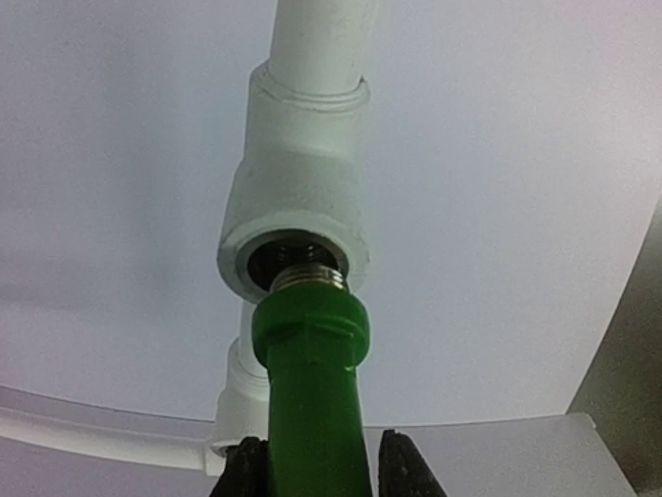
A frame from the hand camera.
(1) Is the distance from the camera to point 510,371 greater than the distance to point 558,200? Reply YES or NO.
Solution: YES
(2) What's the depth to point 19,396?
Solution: Estimated at 0.565 metres.
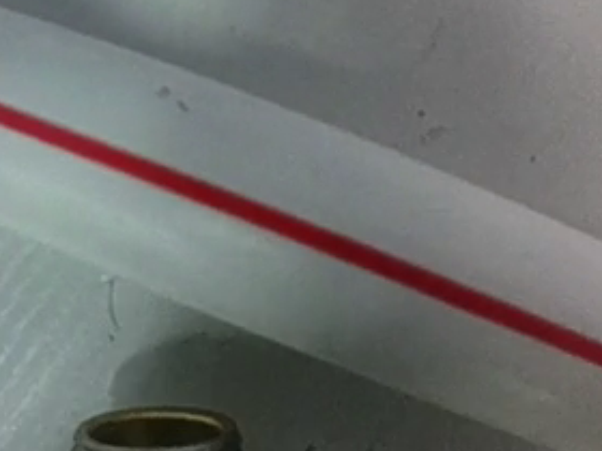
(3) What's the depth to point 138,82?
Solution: Estimated at 0.098 metres.
